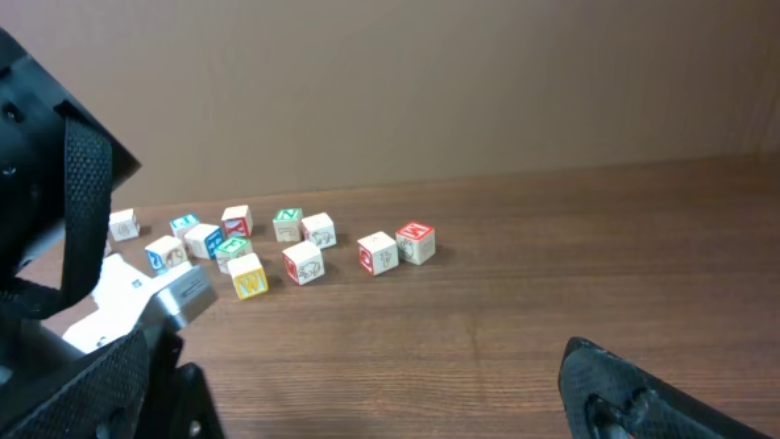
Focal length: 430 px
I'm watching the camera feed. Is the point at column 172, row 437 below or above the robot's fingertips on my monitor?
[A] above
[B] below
[B]
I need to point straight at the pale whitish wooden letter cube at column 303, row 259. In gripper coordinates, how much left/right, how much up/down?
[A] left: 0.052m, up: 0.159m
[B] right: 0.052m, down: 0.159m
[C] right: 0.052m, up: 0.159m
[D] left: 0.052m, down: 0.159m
[D]
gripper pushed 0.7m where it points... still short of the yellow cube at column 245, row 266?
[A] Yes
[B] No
[B]
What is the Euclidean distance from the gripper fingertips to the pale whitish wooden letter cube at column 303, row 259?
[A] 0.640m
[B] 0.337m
[B]
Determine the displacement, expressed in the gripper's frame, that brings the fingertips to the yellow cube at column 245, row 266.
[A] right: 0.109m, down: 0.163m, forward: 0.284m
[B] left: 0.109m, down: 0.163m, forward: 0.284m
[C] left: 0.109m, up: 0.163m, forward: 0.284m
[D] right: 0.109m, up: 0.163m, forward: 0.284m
[B]
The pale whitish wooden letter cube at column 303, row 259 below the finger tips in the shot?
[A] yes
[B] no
[B]
